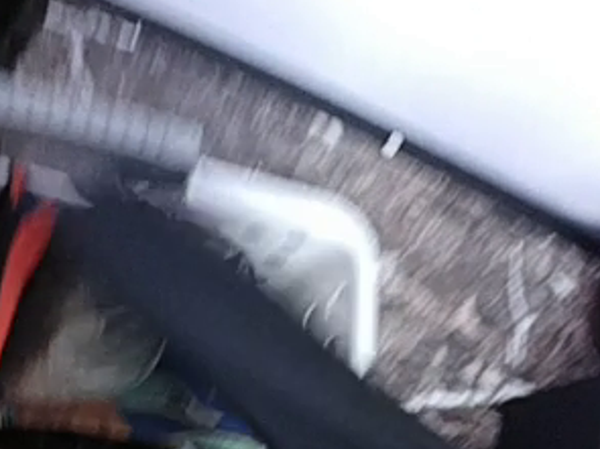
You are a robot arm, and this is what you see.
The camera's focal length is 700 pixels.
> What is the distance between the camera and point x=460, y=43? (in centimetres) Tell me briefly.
Point x=460, y=43 appears at a camera distance of 33.3 centimetres.
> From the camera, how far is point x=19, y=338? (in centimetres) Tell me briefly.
From where the picture was taken, point x=19, y=338 is about 19.1 centimetres away.
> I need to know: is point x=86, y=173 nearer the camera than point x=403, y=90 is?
yep
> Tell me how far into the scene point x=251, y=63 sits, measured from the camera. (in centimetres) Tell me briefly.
Measured from the camera, point x=251, y=63 is 35.9 centimetres away.
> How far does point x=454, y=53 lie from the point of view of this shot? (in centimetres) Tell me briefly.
Point x=454, y=53 appears at a camera distance of 34.0 centimetres.
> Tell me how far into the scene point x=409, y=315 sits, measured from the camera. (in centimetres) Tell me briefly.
The estimated depth of point x=409, y=315 from the camera is 33.9 centimetres.
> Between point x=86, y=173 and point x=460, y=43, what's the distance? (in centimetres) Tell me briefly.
The direct distance between point x=86, y=173 and point x=460, y=43 works out to 20.4 centimetres.
